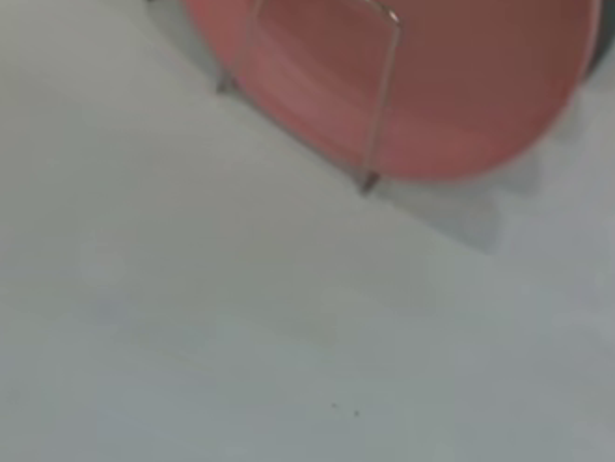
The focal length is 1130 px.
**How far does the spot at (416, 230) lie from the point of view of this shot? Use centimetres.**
~51.2 cm

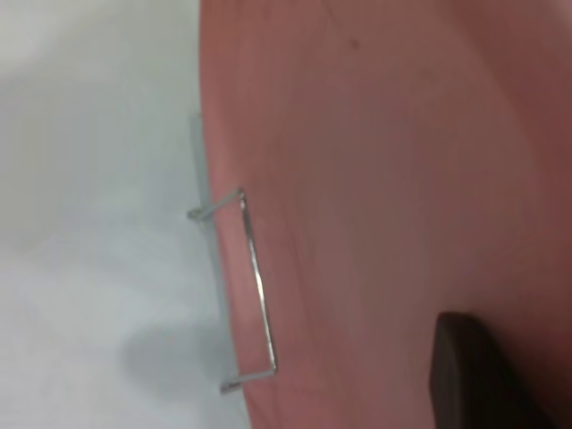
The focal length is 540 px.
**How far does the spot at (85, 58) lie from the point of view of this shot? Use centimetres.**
~28.1 cm

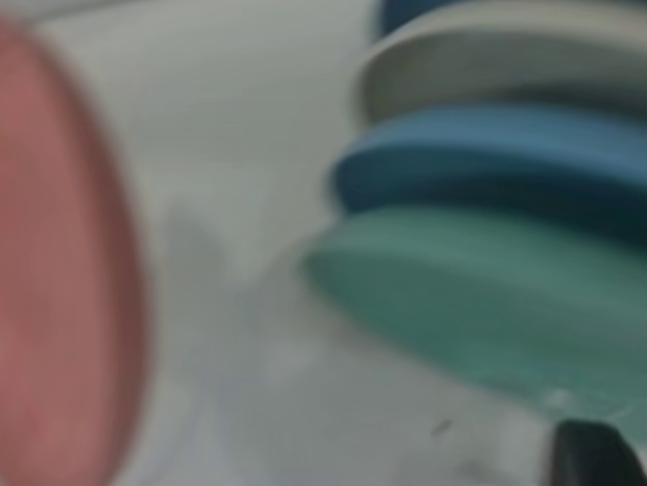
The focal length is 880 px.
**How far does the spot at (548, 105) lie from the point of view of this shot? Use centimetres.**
~29.2 cm

